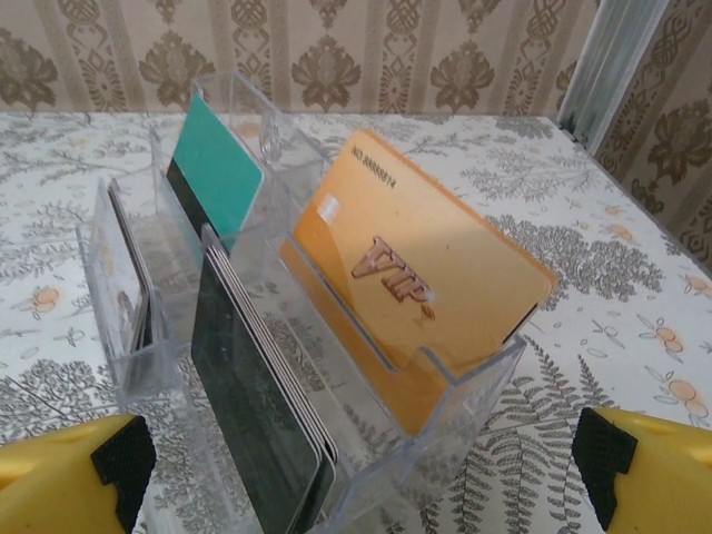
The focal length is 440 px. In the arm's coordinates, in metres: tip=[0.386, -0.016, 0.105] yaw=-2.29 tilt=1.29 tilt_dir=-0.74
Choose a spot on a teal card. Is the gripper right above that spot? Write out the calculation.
Teal card: at (220, 172)
Where the gripper would land: (360, 471)
Gap right in the picture ≈ -0.057 m
Gap up in the picture ≈ 0.117 m
Picture right, in the arm's axes = (cos(yaw), sin(yaw)) = (cos(-2.29), sin(-2.29)) = (-0.659, -0.752)
Picture up, in the arm's axes = (-sin(yaw), cos(yaw)) = (0.752, -0.659)
Move = gap right × picture right + gap up × picture up = -0.057 × (-0.659, -0.752) + 0.117 × (0.752, -0.659) = (0.126, -0.034) m
Goal = tip + move = (0.386, -0.016) + (0.126, -0.034) = (0.512, -0.050) m
Length of the move = √(0.126² + (-0.034)²) = 0.131 m
Lined up (within 0.02 m)? 0.131 ≥ 0.02, so no
